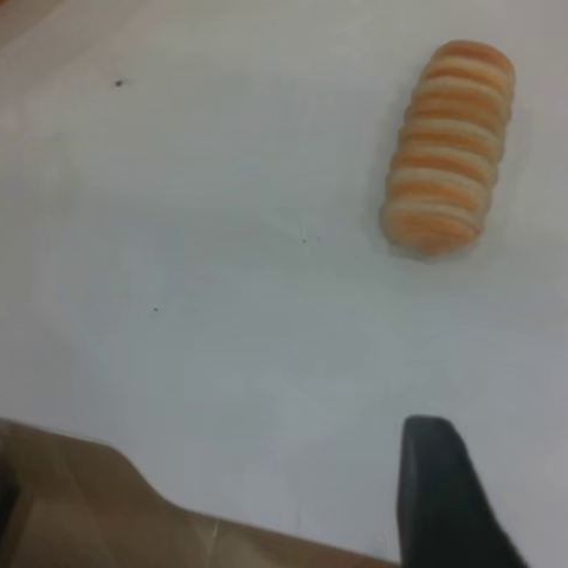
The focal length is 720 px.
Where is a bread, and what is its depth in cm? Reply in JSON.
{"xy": [449, 161], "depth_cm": 42.6}
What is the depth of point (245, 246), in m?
0.456
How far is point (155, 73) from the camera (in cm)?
50.3
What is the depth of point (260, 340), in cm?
43.5
